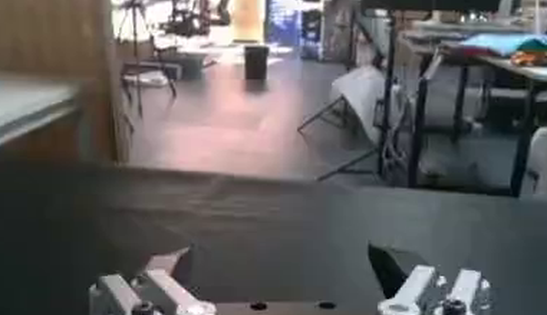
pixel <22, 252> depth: 44.5 centimetres
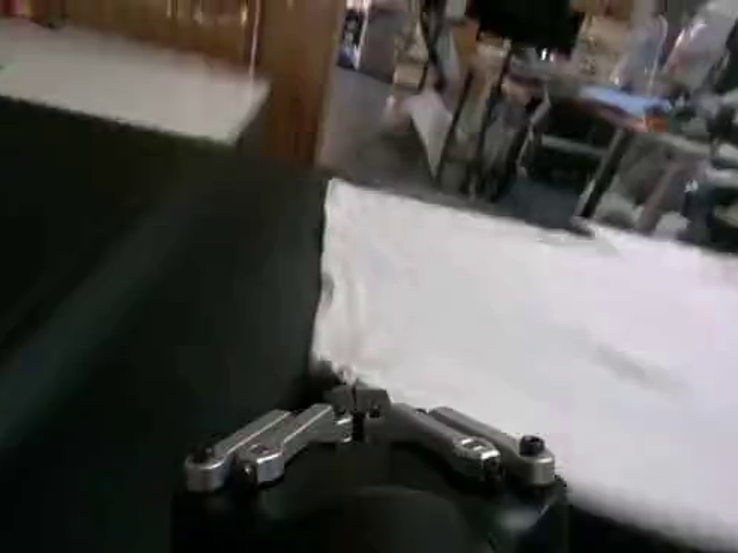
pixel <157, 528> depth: 23.2 centimetres
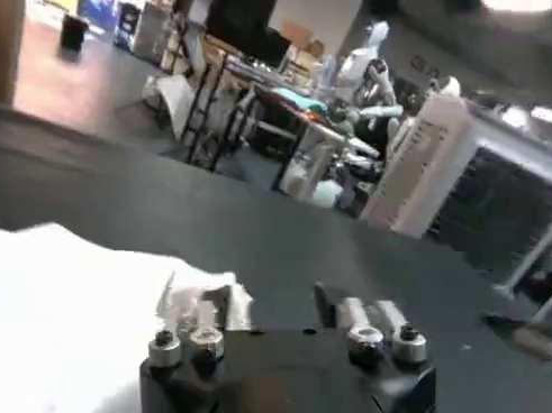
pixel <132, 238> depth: 36.8 centimetres
